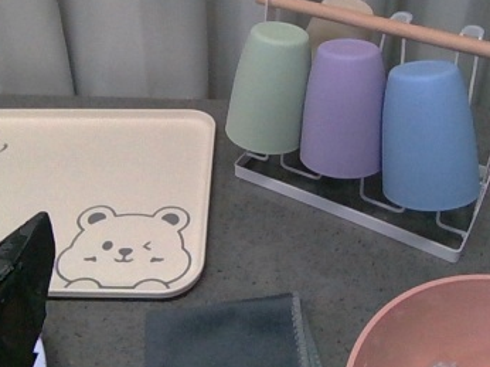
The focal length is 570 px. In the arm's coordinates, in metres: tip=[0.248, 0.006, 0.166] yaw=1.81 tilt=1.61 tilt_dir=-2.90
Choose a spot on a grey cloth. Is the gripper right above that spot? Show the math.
Grey cloth: at (231, 366)
Going straight down, the gripper lands: below the picture
Offset right in the picture ~ -0.016 m
Offset up in the picture ~ 0.174 m
Picture right, in the arm's axes = (cos(yaw), sin(yaw)) = (cos(1.81), sin(1.81)) = (-0.237, 0.972)
Picture up, in the arm's axes = (-sin(yaw), cos(yaw)) = (-0.972, -0.237)
Move = offset right * picture right + offset up * picture up = -0.016 * (-0.237, 0.972) + 0.174 * (-0.972, -0.237) = (-0.165, -0.057) m
Goal = tip + move = (0.248, 0.006) + (-0.165, -0.057) = (0.083, -0.051) m
Distance to move = sqrt((-0.165)**2 + (-0.057)**2) = 0.175 m
Lined up (within 0.02 m)? 0.175 >= 0.02, so no
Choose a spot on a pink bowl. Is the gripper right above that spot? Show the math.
Pink bowl: at (476, 320)
Going straight down, the gripper lands: below the picture
Offset right in the picture ~ 0.135 m
Offset up in the picture ~ 0.163 m
Picture right, in the arm's axes = (cos(yaw), sin(yaw)) = (cos(1.81), sin(1.81)) = (-0.237, 0.972)
Picture up, in the arm's axes = (-sin(yaw), cos(yaw)) = (-0.972, -0.237)
Move = offset right * picture right + offset up * picture up = 0.135 * (-0.237, 0.972) + 0.163 * (-0.972, -0.237) = (-0.190, 0.093) m
Goal = tip + move = (0.248, 0.006) + (-0.190, 0.093) = (0.058, 0.099) m
Distance to move = sqrt((-0.190)**2 + 0.093**2) = 0.212 m
Lined up (within 0.02 m)? 0.212 >= 0.02, so no
